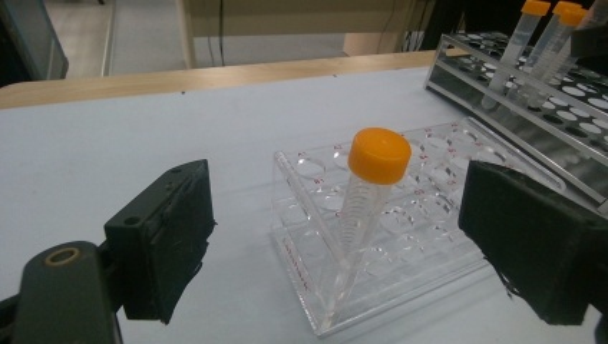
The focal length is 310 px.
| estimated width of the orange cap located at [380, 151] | 0.020 m. |
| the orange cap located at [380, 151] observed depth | 0.107 m. |
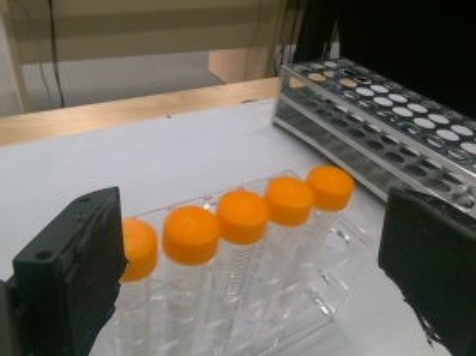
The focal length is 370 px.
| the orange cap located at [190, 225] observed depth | 0.133 m. |
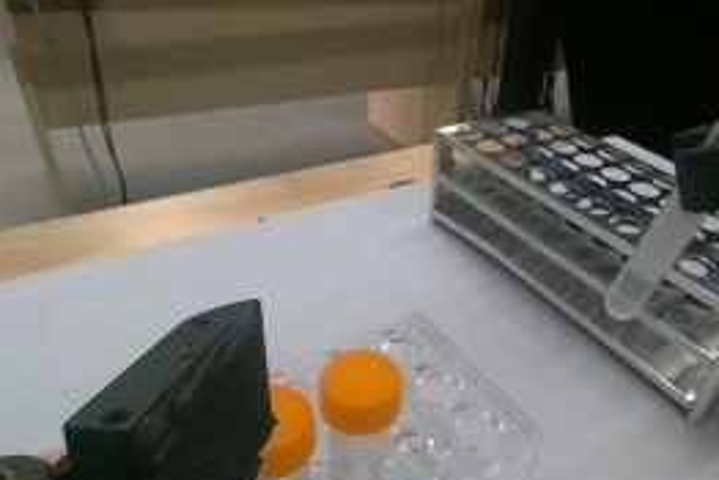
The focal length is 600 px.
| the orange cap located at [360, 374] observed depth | 0.150 m. |
